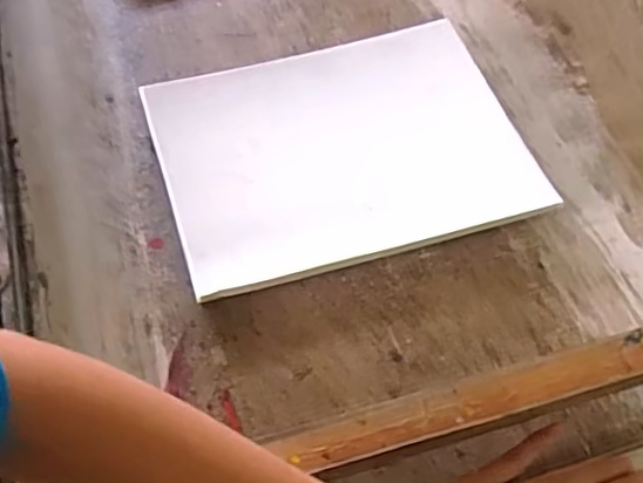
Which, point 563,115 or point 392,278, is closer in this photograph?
point 392,278

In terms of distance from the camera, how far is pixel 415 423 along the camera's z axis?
390 millimetres

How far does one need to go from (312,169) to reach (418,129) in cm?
9.1

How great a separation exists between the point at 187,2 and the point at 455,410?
0.449 metres

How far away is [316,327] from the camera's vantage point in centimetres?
47.0

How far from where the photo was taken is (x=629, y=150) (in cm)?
54.9

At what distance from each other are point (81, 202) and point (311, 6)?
0.285 metres

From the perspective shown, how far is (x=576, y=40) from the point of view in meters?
0.610

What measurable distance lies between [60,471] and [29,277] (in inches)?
8.82

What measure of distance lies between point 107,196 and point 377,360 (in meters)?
0.238

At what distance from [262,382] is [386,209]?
15.8cm

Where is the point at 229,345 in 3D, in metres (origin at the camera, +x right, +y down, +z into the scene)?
(-0.062, 0.070, 0.462)

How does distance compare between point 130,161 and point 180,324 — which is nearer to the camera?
point 180,324

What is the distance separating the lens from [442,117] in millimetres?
543

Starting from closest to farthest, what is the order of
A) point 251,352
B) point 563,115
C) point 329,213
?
1. point 251,352
2. point 329,213
3. point 563,115

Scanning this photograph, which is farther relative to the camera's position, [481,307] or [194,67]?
[194,67]

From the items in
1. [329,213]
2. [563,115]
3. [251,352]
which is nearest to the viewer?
[251,352]

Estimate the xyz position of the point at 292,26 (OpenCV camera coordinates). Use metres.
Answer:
(-0.026, -0.197, 0.626)

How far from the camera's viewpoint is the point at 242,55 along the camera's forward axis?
60.1 cm

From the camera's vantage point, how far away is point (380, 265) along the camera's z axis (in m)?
0.492

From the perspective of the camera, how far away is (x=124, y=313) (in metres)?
0.475

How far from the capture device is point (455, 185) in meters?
0.518

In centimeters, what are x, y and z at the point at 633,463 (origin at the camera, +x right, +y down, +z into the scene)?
(18.5, 13.2, 40.7)
